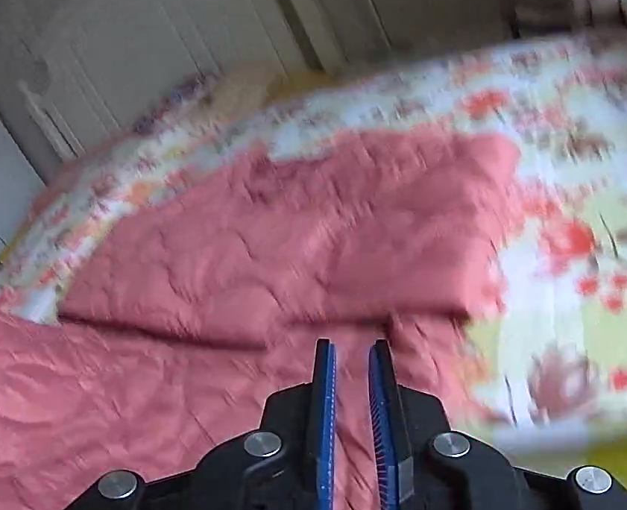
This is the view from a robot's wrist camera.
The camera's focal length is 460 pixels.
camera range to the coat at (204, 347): 379 mm.
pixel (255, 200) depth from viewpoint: 532 mm.
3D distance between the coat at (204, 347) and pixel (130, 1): 1568 mm.
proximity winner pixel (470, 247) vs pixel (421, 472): Pixel (421, 472).
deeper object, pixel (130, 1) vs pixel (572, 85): Pixel (130, 1).
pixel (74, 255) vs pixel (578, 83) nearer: Pixel (578, 83).
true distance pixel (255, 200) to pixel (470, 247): 285 mm.
